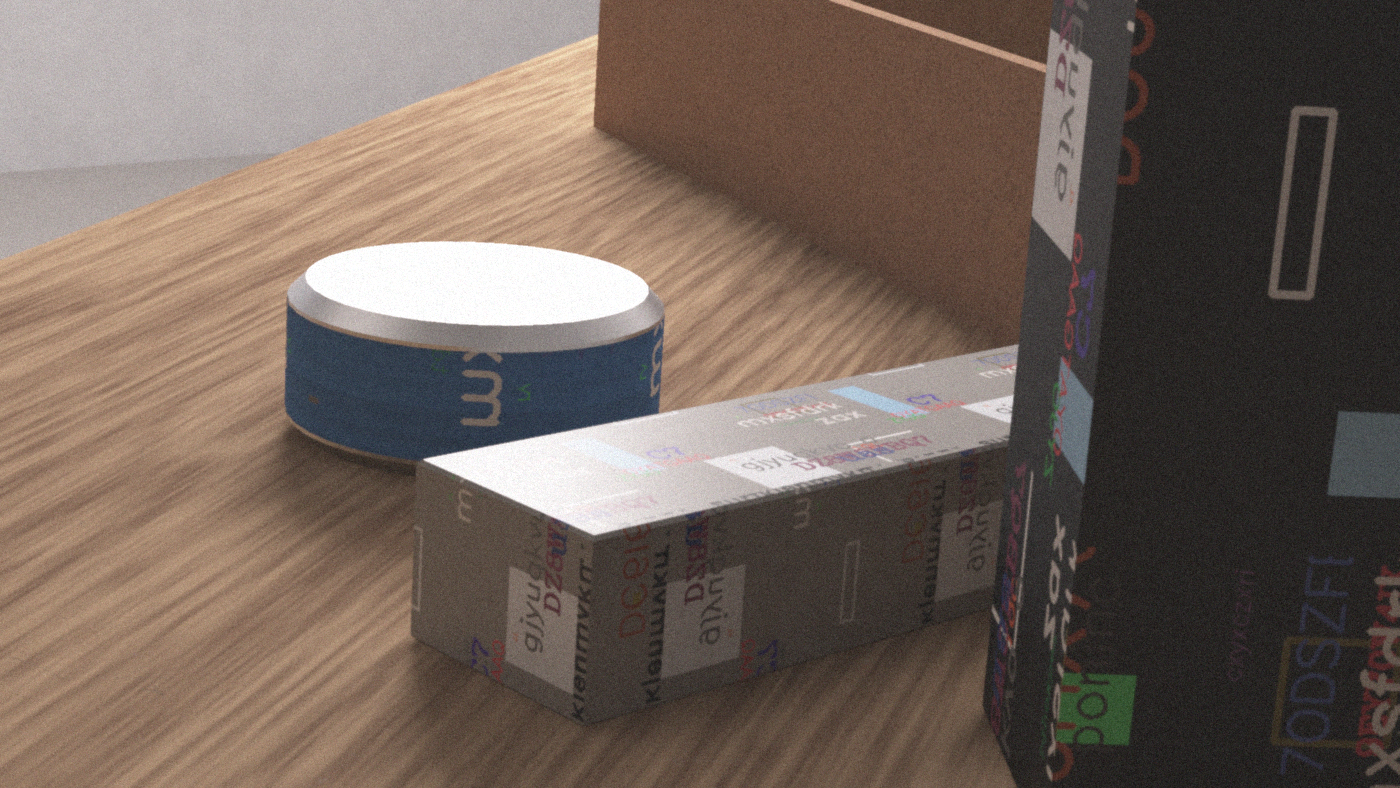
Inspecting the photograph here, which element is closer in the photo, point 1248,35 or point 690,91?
point 1248,35

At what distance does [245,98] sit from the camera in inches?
170.42

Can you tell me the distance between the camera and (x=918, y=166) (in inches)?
29.34

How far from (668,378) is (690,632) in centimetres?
20.6

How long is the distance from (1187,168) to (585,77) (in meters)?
0.73

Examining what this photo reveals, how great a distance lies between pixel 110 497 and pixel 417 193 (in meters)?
0.32

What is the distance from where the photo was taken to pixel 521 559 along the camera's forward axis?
443 millimetres

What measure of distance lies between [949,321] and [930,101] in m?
0.06

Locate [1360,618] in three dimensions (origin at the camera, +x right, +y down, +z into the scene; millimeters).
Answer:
(100, 34, 394)

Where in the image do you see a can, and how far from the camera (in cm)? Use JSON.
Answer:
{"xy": [465, 349], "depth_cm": 54.9}

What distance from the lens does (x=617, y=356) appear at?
0.57 m

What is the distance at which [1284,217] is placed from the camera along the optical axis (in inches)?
14.80

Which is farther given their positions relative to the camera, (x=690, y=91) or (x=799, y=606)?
(x=690, y=91)

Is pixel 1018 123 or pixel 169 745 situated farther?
pixel 1018 123

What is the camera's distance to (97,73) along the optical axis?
4.16 m

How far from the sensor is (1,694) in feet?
1.43

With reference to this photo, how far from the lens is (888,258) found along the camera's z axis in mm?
765

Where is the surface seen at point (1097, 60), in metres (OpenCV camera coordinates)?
(0.059, -0.050, 0.389)
